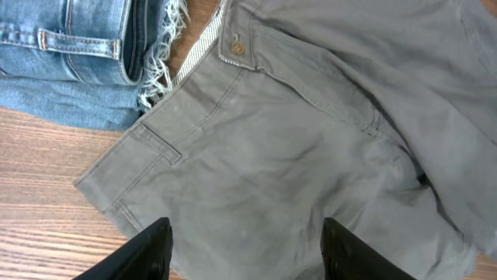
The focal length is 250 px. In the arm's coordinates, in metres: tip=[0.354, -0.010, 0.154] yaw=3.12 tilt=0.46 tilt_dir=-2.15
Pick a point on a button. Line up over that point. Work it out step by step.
Button: at (237, 48)
Going straight down, the gripper lands at: (207, 163)
Offset right in the picture ≈ 0.030 m
Offset up in the picture ≈ 0.113 m
Picture right, in the arm's axes = (cos(yaw), sin(yaw)) = (cos(3.12), sin(3.12)) = (-1.000, 0.022)
Picture up, in the arm's axes = (-sin(yaw), cos(yaw)) = (-0.022, -1.000)
Move = offset right * picture right + offset up * picture up = 0.030 * (-1.000, 0.022) + 0.113 * (-0.022, -1.000) = (-0.032, -0.112) m
Target = tip + move = (0.354, -0.010) + (-0.032, -0.112) = (0.322, -0.122) m
Distance to move = sqrt((-0.032)^2 + (-0.112)^2) = 0.116 m
Lined up to begin with (within 0.02 m)? 0.116 >= 0.02, so no
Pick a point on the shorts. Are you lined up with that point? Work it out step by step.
Shorts: at (295, 155)
Going straight down, the gripper lands at: (207, 163)
Offset right in the picture ≈ 0.092 m
Offset up in the picture ≈ 0.005 m
Picture right, in the arm's axes = (cos(yaw), sin(yaw)) = (cos(3.12), sin(3.12)) = (-1.000, 0.022)
Picture up, in the arm's axes = (-sin(yaw), cos(yaw)) = (-0.022, -1.000)
Move = offset right * picture right + offset up * picture up = 0.092 * (-1.000, 0.022) + 0.005 * (-0.022, -1.000) = (-0.092, -0.003) m
Target = tip + move = (0.354, -0.010) + (-0.092, -0.003) = (0.262, -0.013) m
Distance to move = sqrt((-0.092)^2 + (-0.003)^2) = 0.092 m
Lined up (within 0.02 m)? 0.092 >= 0.02, so no
